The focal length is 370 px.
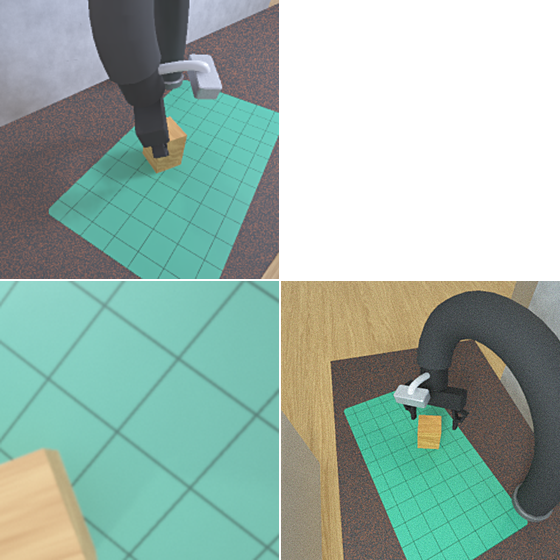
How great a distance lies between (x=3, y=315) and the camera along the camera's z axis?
187mm

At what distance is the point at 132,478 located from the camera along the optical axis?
190 mm

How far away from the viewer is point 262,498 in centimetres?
19.9

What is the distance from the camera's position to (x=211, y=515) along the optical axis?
19.5 cm

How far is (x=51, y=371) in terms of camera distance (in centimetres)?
18.9

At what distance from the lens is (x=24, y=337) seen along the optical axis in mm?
188
